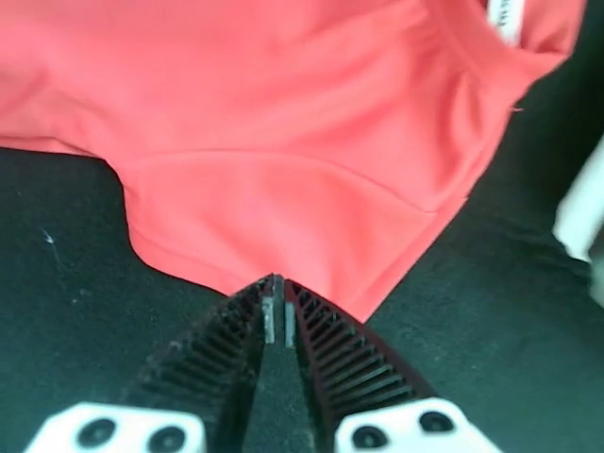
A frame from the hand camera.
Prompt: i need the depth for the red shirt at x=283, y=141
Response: roughly 189 millimetres

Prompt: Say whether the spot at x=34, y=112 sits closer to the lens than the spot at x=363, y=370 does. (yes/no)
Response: no

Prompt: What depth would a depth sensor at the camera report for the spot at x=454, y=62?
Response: roughly 181 millimetres

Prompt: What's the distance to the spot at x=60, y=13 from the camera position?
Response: roughly 179 millimetres

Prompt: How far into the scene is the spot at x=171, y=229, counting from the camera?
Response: roughly 204 millimetres

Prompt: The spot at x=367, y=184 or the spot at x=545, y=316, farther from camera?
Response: the spot at x=545, y=316

